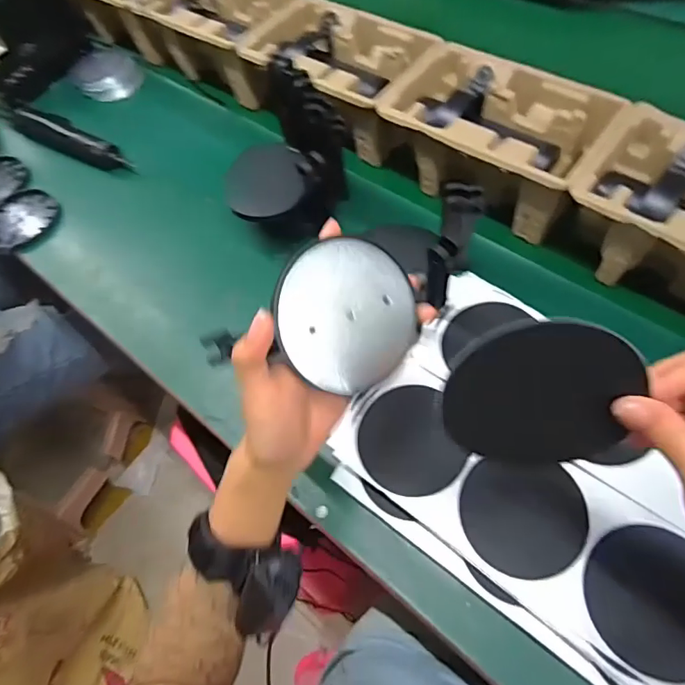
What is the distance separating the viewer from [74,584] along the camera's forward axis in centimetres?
86.1

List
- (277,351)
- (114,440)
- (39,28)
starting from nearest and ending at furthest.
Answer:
(277,351) → (39,28) → (114,440)

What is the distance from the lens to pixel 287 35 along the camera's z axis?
62.8cm

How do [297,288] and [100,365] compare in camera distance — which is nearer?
[297,288]

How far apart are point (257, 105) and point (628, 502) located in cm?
65.9

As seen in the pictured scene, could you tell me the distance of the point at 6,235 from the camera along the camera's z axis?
645mm

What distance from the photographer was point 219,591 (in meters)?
0.355

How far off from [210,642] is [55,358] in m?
0.603

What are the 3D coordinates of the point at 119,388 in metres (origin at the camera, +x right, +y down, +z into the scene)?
(-0.529, 0.106, 1.179)

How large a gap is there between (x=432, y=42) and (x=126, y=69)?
20.36 inches

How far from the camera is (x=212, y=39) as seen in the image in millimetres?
618

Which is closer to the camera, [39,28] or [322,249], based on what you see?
[322,249]

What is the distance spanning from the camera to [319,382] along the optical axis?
304 mm

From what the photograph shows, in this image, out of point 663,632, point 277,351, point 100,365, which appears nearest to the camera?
point 277,351

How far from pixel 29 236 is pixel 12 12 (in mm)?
350

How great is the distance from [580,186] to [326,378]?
0.311 m

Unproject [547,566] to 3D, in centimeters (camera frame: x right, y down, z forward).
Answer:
(15.0, 16.2, 36.8)

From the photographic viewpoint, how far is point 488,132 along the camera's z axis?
0.493m

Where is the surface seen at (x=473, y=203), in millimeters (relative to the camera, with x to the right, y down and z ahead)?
(119, -127, 440)

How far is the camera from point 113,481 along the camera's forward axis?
1195mm

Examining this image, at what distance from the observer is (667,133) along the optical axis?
0.462m

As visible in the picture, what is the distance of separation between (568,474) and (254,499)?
24.6 cm

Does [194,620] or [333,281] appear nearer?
[333,281]
